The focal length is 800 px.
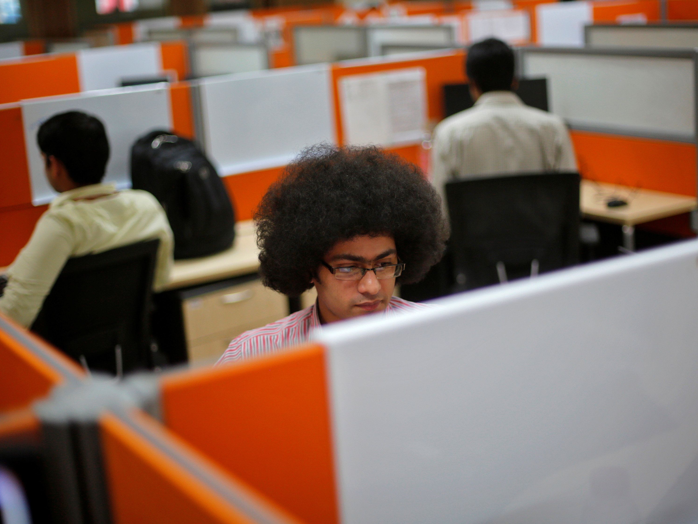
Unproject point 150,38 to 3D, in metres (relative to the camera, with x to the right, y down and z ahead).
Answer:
(-1.79, -2.02, 7.21)

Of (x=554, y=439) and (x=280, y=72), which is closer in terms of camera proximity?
(x=554, y=439)

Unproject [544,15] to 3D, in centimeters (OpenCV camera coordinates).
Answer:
(145, -182, 592)

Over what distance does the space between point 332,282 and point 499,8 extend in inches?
308

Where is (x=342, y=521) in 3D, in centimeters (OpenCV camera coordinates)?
(-1, 25, 77)

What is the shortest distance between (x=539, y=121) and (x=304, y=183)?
1625mm

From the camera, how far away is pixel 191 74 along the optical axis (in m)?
5.76

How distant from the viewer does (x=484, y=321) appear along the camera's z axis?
0.79 m

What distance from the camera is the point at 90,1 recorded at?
9972mm

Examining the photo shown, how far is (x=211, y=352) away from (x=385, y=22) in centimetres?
451

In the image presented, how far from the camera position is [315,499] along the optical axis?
0.76 m

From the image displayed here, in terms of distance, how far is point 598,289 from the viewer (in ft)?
2.75

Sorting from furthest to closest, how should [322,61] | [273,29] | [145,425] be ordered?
[273,29]
[322,61]
[145,425]

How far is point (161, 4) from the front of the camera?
10.7 m

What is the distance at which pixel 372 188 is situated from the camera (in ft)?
4.71

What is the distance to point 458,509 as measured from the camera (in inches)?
32.5

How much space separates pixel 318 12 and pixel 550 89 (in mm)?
6169

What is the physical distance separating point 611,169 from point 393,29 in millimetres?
2153

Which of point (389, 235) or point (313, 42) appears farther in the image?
point (313, 42)

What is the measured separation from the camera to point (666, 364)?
3.03 ft

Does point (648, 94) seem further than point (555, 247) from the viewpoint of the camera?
Yes

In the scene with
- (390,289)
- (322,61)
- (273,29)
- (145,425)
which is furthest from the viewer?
(273,29)

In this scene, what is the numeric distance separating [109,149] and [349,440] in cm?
187
